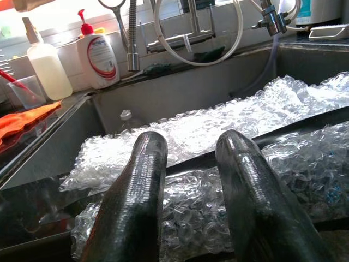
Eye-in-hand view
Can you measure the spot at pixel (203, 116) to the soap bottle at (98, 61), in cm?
45.5

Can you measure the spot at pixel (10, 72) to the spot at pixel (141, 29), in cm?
36.4

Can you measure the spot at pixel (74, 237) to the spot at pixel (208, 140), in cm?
10.2

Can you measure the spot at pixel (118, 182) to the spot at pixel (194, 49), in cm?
57.6

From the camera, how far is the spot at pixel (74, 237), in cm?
12.3

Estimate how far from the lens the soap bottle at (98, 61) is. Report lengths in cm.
55.2

